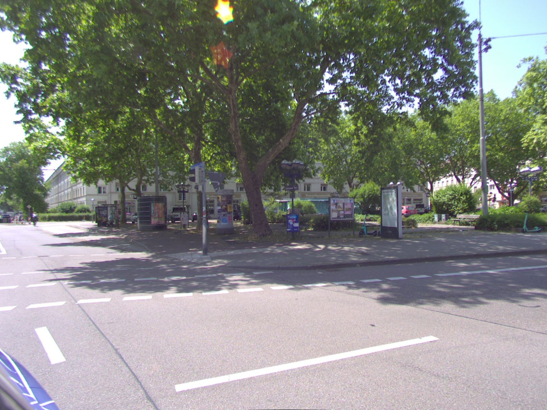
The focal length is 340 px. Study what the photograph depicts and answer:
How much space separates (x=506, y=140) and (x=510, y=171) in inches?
247

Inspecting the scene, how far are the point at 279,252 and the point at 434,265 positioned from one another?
5.17 m

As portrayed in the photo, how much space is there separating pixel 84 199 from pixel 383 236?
68.1 meters

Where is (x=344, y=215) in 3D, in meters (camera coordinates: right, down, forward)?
(3.62, 0.52, 17.12)

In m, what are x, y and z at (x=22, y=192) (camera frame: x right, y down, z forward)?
(-52.08, -2.48, 73.65)

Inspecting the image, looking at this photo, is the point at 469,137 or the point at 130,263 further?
the point at 469,137

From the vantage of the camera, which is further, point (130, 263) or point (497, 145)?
point (497, 145)

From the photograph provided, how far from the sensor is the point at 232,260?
11.3 m

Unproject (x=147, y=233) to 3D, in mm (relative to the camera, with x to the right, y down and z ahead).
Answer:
(-9722, 2143, 26883)

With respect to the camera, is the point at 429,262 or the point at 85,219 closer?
the point at 429,262

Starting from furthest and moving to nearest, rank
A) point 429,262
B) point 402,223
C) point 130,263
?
point 402,223 → point 130,263 → point 429,262

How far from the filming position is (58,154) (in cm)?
3325

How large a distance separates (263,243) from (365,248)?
5.23 meters

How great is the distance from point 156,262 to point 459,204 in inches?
903

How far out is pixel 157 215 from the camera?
28101 mm

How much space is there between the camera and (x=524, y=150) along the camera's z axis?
156 ft

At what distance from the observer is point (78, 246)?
18.8m

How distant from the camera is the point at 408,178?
44562 mm

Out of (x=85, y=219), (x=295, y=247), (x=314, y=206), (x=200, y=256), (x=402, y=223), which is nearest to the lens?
(x=200, y=256)

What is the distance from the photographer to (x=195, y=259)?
39.2 feet

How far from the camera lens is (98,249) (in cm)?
1684

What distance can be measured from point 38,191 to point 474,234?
8483 centimetres

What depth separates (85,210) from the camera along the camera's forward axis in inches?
2476
